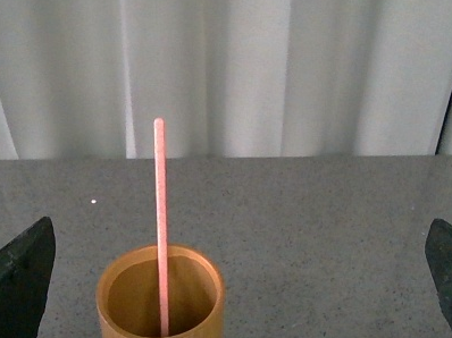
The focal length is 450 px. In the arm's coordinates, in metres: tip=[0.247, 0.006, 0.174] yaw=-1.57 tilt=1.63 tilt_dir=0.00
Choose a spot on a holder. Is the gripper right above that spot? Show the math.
Holder: at (160, 322)
Where the gripper would land: below the image
Gap right in the image: about -0.039 m
Gap up in the image: about 0.156 m
Image right, in the arm's axes = (cos(yaw), sin(yaw)) = (cos(-1.57), sin(-1.57)) = (0.001, -1.000)
Image up, in the arm's axes = (-sin(yaw), cos(yaw)) = (1.000, 0.001)
Move = gap right * image right + gap up * image up = -0.039 * (0.001, -1.000) + 0.156 * (1.000, 0.001) = (0.156, 0.039) m
New position = tip + move = (0.247, 0.006) + (0.156, 0.039) = (0.403, 0.045) m
Length of the move = sqrt(0.156^2 + 0.039^2) = 0.161 m
Lined up (within 0.02 m)? 0.161 >= 0.02, so no
